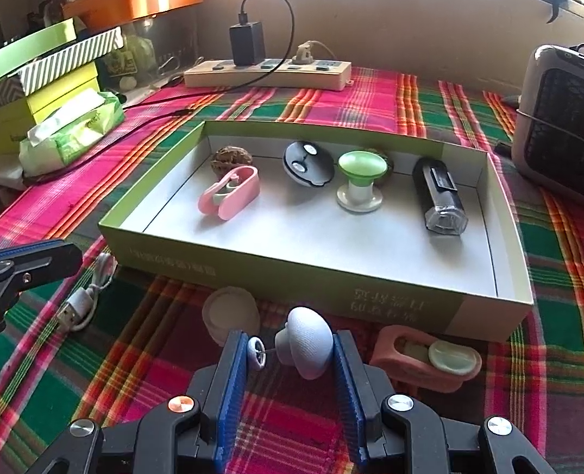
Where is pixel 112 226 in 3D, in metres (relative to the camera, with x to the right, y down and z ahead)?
(-0.103, -0.007, 0.174)

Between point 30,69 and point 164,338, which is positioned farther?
point 30,69

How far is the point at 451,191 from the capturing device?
0.205 metres

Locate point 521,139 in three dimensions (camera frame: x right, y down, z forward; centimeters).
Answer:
(20.5, -9.1, 24.0)

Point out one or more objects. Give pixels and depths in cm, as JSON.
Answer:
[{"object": "tray", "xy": [299, 267], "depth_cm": 14.9}]

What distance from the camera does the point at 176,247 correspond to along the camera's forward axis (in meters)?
0.166

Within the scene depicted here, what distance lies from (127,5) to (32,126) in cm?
25.8

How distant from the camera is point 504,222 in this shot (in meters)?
0.176

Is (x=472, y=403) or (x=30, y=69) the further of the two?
(x=30, y=69)

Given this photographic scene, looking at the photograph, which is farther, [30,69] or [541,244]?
[30,69]

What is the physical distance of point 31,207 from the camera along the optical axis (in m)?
0.273

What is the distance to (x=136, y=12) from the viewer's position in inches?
16.83

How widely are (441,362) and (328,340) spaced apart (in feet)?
0.184

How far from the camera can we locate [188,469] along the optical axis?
0.201ft

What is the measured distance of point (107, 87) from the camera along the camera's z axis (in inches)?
21.72

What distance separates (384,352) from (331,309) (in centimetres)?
3.9

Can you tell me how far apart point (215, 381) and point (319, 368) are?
36mm

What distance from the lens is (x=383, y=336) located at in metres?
0.142
